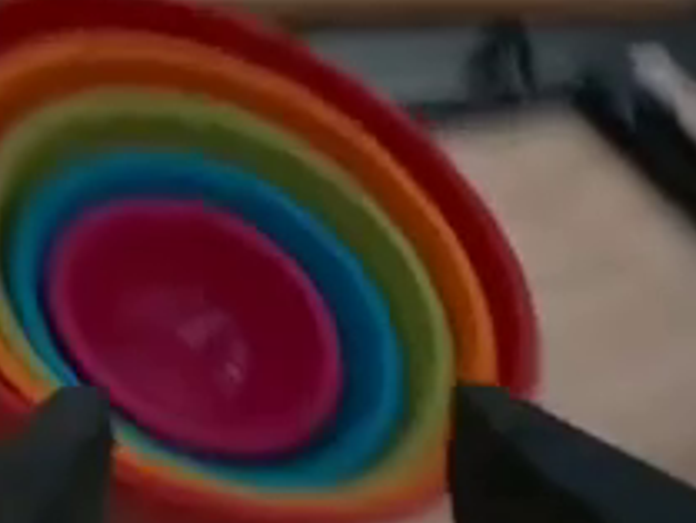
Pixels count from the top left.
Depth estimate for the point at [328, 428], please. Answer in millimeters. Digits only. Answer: 406
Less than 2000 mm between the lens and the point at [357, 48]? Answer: yep
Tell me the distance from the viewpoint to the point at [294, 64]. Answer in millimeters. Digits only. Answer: 483
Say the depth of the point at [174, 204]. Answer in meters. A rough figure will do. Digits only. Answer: 0.44
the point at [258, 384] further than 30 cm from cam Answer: yep
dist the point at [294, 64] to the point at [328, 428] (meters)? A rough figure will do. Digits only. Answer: 0.17
